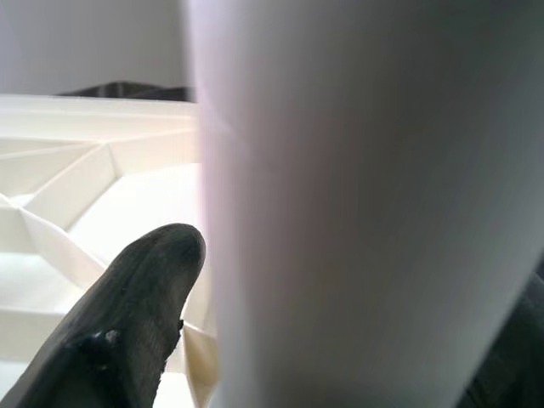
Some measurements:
Prompt: Which sits further from the lens, the spot at pixel 183,272 or the spot at pixel 467,75?
Response: the spot at pixel 183,272

Prompt: Which sits further from the lens, the spot at pixel 200,256 or the spot at pixel 399,176?
Response: the spot at pixel 200,256

Prompt: Which sits further from the lens, the spot at pixel 170,313 or the spot at pixel 484,99?
Response: the spot at pixel 170,313

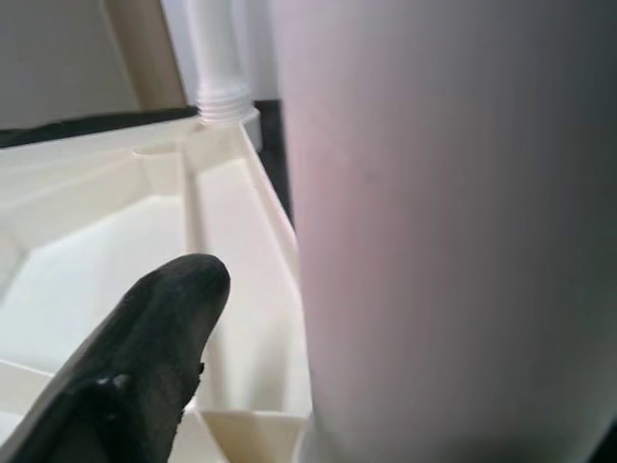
Prompt: Which sits further from the lens, the spot at pixel 72,367 or the spot at pixel 167,274?
Response: the spot at pixel 167,274

